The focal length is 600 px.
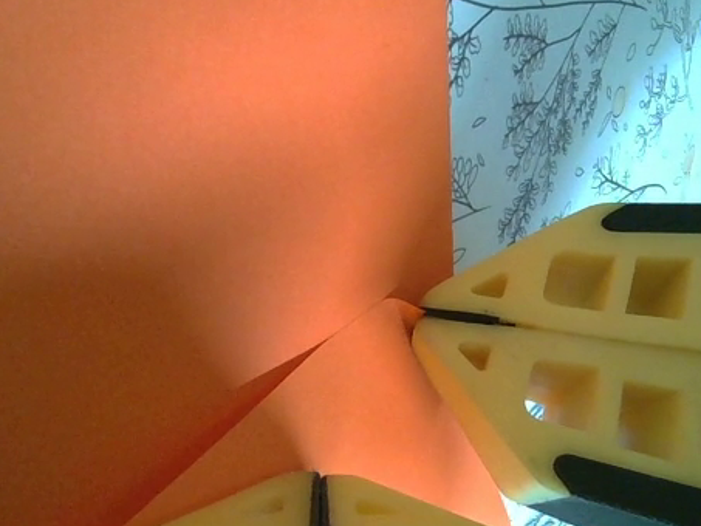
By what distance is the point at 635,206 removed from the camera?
0.107 metres

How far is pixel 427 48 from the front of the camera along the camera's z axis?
4.14 inches

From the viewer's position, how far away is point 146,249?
2.83 inches

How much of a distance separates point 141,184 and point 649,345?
0.078 metres

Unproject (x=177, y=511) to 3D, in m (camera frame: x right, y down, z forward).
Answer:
(-0.024, 0.035, 0.081)

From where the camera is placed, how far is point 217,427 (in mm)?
87

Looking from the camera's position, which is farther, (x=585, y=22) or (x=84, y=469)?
(x=585, y=22)

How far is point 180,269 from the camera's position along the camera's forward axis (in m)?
0.076

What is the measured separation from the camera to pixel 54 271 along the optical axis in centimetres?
6.4

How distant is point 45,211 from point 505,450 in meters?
0.076

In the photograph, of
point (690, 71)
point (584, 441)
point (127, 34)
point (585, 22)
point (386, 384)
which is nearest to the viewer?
point (127, 34)

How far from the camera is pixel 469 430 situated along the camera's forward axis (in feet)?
0.359

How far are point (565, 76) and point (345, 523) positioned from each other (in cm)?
12.0

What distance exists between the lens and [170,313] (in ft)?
0.251

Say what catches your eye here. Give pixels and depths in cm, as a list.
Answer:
- sheet (118, 217): 6.8 cm

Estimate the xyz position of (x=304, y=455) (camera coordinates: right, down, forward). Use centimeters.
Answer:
(-0.8, 3.2, 10.0)

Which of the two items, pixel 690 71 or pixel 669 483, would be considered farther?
pixel 690 71

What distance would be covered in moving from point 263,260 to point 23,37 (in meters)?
0.042
